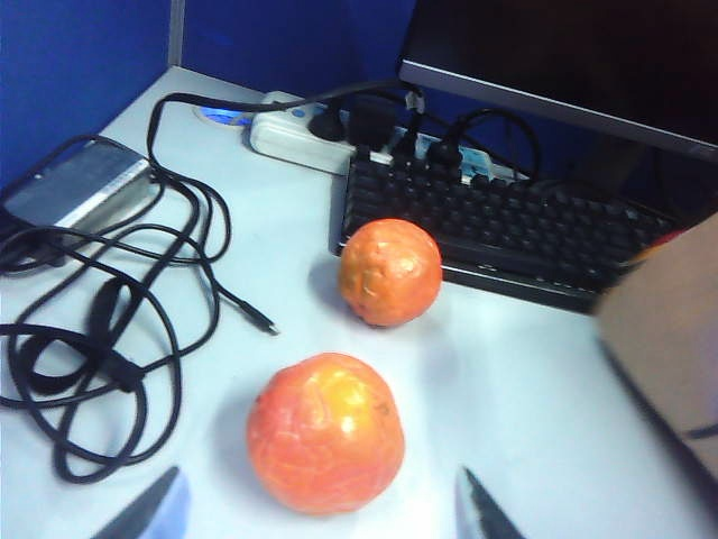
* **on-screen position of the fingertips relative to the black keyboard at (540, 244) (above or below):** Below
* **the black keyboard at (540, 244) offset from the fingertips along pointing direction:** 353 mm
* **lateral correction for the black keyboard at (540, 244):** Right
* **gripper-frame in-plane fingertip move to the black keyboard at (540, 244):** Right 161 mm; down 124 mm
